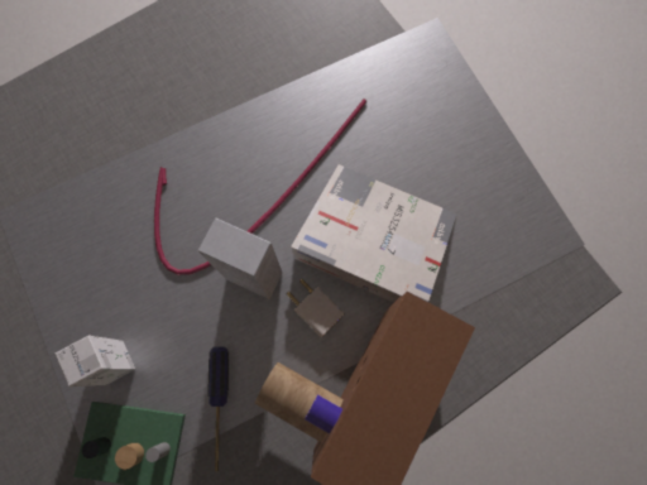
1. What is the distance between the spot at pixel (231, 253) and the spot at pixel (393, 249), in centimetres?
17.8
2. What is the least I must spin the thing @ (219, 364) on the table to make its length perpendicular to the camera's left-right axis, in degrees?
3
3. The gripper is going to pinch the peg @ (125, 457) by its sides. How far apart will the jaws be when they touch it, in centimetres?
2.0
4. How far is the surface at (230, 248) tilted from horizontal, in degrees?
0
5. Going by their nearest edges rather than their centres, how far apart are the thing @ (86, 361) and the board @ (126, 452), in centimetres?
1.7
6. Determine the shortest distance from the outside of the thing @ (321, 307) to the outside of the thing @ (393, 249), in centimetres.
1.8
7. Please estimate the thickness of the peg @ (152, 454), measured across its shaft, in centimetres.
1.2
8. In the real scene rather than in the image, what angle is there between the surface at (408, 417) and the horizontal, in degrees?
0
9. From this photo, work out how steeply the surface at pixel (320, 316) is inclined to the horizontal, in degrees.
0
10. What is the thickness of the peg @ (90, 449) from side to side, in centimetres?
1.5
